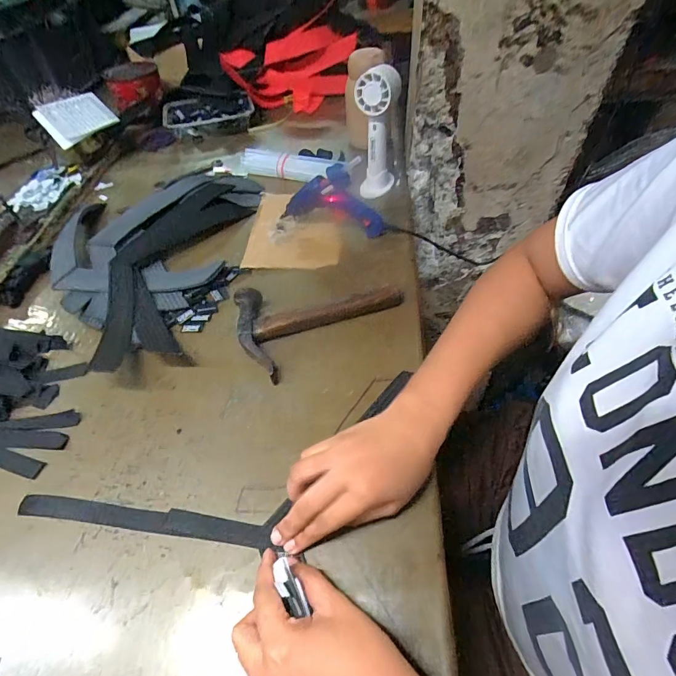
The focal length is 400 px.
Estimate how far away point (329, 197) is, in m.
0.509
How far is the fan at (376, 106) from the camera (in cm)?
57.2
